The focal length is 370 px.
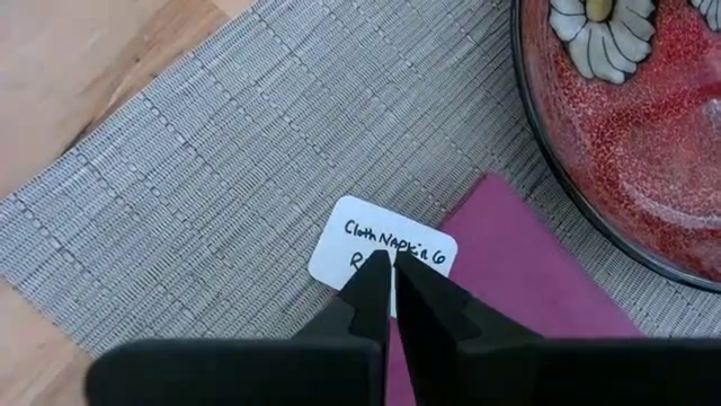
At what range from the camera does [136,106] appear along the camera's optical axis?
0.452ft

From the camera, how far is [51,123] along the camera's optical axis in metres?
0.131

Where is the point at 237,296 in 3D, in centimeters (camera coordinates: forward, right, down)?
(13.9, -4.8, 3.4)

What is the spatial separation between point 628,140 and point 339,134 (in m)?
0.134

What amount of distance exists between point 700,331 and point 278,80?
0.236 meters

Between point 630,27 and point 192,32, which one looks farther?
point 630,27

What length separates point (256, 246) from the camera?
142mm

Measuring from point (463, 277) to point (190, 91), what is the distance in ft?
0.433

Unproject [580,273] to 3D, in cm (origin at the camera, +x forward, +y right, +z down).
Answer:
(16.2, 9.7, 3.0)

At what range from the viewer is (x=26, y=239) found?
12.6 cm

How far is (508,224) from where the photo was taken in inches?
6.13

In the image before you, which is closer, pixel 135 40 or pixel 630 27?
pixel 135 40

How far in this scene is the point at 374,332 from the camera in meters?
0.060

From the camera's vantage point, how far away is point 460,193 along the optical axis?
161 millimetres

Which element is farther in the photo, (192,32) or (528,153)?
(528,153)

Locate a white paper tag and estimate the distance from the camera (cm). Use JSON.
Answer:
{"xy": [354, 214], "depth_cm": 14.8}

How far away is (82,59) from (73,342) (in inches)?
4.07

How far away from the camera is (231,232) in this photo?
14.1cm
